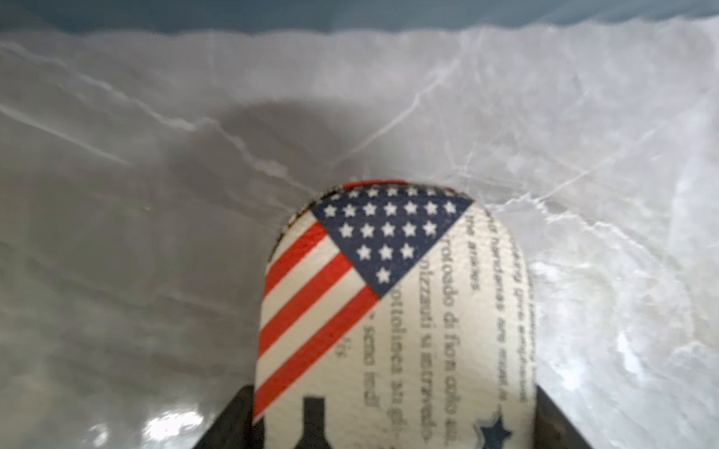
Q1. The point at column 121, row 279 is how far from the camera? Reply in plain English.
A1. From the viewpoint of this photo, the point at column 121, row 279 is 128 mm away.

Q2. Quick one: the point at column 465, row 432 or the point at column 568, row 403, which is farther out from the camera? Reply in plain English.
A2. Comparing the point at column 465, row 432 and the point at column 568, row 403, the more distant object is the point at column 568, row 403.

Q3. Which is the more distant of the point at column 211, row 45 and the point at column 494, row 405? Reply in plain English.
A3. Ranking the point at column 211, row 45 and the point at column 494, row 405 by depth, the farther comes out as the point at column 211, row 45.

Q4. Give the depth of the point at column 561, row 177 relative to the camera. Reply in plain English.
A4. As far as I can tell, the point at column 561, row 177 is 156 mm from the camera.

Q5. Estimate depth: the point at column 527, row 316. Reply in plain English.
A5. The point at column 527, row 316 sits 83 mm from the camera.

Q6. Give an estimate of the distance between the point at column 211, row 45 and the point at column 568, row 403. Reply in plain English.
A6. Between the point at column 211, row 45 and the point at column 568, row 403, the distance is 188 mm.

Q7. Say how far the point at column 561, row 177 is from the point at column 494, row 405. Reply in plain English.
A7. The direct distance between the point at column 561, row 177 and the point at column 494, row 405 works out to 110 mm.

